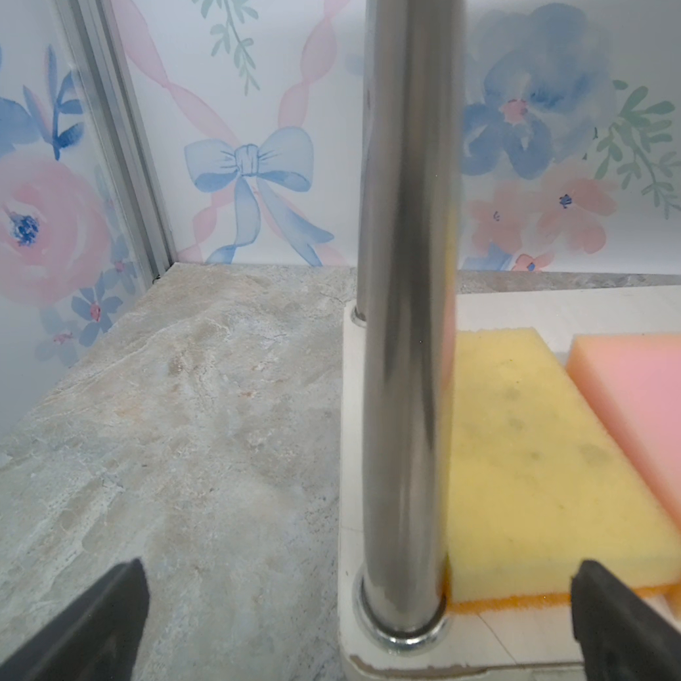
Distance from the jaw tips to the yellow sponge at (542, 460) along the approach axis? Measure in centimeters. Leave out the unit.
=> 5.4
